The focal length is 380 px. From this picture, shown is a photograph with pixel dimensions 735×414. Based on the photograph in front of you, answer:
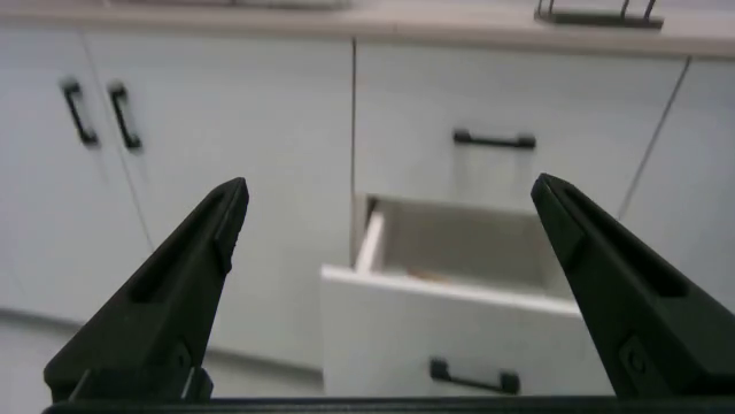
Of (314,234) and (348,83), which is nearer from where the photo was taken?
(348,83)

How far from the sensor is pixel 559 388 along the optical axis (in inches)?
16.60

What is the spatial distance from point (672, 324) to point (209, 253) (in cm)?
10.7

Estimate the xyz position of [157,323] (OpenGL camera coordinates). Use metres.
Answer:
(-0.041, -0.022, -0.074)

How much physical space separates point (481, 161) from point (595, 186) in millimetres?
159

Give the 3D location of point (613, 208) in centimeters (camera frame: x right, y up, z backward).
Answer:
(35.1, 0.8, -51.1)

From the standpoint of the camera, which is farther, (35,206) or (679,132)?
(35,206)

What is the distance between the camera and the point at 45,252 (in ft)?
2.50

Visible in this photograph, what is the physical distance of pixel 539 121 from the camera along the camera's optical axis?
470mm

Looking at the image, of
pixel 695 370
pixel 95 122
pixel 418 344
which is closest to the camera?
pixel 695 370

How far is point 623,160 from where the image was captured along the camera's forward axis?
1.566 feet

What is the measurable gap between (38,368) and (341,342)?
2.938ft

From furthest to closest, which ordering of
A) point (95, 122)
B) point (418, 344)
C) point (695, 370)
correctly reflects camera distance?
1. point (95, 122)
2. point (418, 344)
3. point (695, 370)

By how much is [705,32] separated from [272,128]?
1.719 ft

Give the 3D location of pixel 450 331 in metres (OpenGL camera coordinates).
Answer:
(0.096, -0.128, -0.404)

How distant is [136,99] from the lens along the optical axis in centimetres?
54.8

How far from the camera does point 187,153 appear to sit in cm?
57.9

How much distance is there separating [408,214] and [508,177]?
0.30 meters

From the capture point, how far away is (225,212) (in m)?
0.11

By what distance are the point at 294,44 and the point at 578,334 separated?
1.529 feet

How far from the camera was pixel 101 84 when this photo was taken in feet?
1.79

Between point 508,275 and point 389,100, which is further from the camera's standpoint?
point 508,275

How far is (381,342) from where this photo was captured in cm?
43.4
